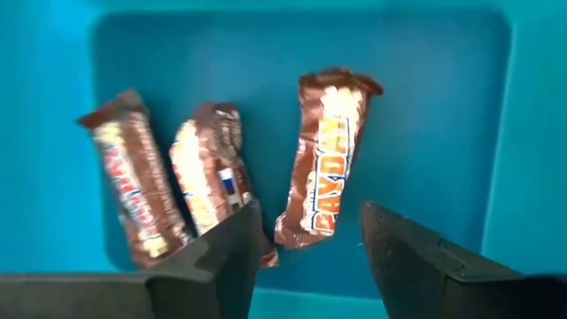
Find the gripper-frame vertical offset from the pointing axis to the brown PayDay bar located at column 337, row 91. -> 4.1 centimetres up
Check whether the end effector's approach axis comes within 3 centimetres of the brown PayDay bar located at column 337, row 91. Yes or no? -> No
